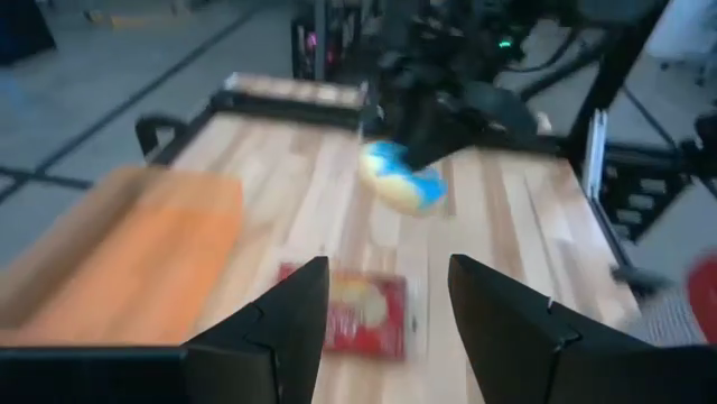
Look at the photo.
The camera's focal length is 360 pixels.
**If I'm looking through this camera, how far away is point (215, 183), in millimetres? Return JSON.**
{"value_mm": 508}

**From where this photo was taken, how far away is point (633, 299), in millimetres? Return JSON.**
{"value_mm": 475}

**Camera-to-point (585, 147) range, in millimetres? Return JSON.**
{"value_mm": 682}

**For this image, is point (301, 277) less than 200mm away from the camera? Return JSON.**
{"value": true}

